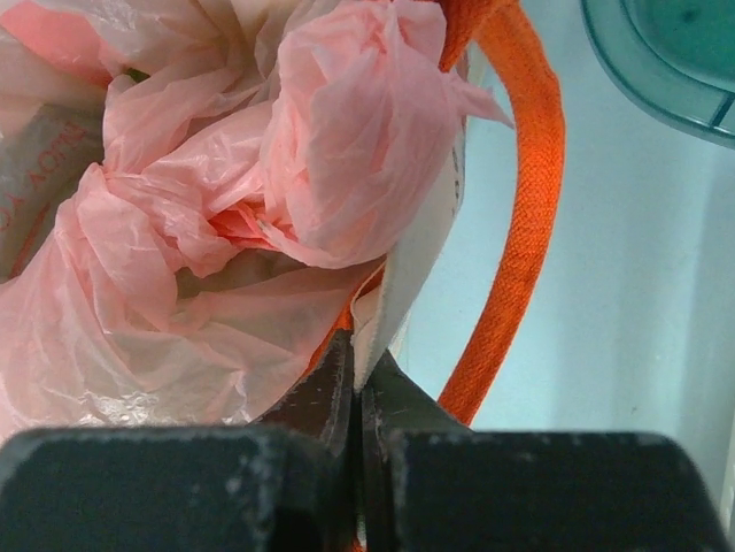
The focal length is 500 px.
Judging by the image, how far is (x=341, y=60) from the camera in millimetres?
107

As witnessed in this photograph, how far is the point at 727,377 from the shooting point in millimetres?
298

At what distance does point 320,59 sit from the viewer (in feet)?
0.354

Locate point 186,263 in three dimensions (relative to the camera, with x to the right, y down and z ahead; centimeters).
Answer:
(-5.5, -0.4, 14.9)

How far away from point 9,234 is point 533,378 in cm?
30.6

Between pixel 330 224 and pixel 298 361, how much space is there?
51 millimetres

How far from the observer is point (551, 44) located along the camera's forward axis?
299 millimetres

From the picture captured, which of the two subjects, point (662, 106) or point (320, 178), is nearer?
point (320, 178)

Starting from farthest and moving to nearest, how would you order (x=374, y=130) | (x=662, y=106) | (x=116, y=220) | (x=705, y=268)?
(x=705, y=268), (x=662, y=106), (x=116, y=220), (x=374, y=130)

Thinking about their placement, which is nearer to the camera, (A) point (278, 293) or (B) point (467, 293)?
(A) point (278, 293)

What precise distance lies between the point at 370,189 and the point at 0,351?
0.119 metres

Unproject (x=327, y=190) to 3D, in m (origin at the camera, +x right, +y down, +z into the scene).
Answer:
(-0.009, -0.019, 0.111)

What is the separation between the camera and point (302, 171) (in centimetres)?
11.2

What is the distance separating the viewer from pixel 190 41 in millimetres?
166

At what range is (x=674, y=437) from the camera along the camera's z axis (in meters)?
0.314

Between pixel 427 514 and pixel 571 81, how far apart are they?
322 mm

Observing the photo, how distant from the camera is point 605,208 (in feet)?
1.001

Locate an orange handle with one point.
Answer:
(534, 219)
